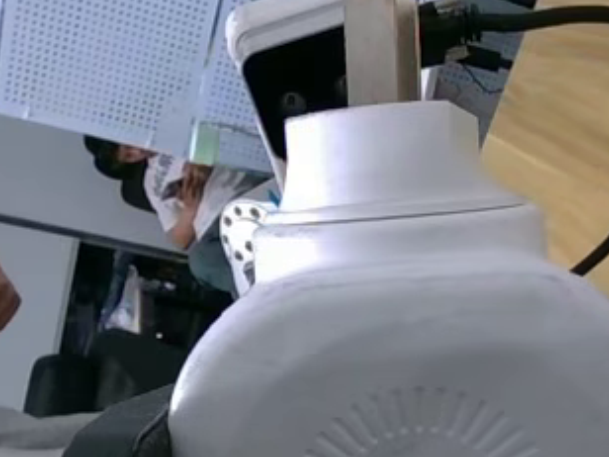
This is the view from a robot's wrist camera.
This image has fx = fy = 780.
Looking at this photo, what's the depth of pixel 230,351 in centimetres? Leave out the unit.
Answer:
8.1
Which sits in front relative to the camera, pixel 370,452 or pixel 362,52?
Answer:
pixel 370,452
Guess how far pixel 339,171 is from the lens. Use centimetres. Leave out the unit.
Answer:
9.5
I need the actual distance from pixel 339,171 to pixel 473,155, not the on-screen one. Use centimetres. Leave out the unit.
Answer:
1.7
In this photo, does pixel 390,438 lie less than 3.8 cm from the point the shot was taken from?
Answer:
Nope.
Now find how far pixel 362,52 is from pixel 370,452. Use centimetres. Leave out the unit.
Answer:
7.0
